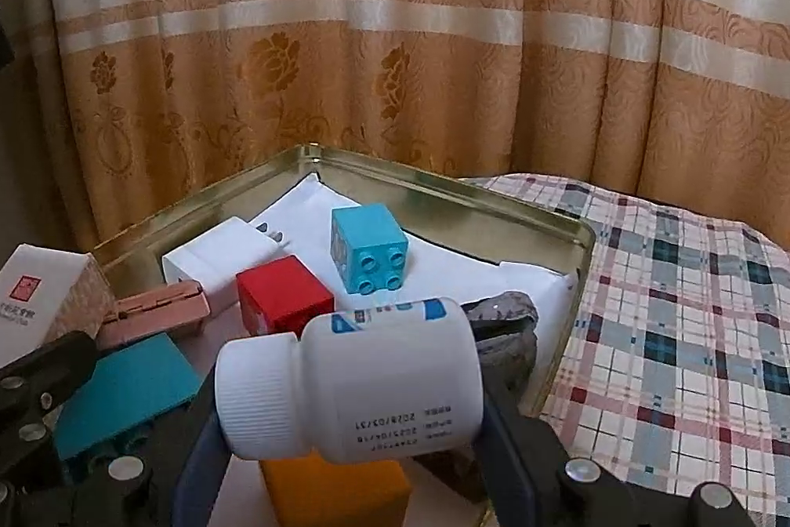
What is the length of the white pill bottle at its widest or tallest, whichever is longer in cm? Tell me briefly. It's about 5.5cm long.
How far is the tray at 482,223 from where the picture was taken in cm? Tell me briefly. It's about 28.1cm away.
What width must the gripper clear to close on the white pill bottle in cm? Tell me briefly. Somewhere near 3.2cm.
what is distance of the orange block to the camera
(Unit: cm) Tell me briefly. Roughly 11.6cm.
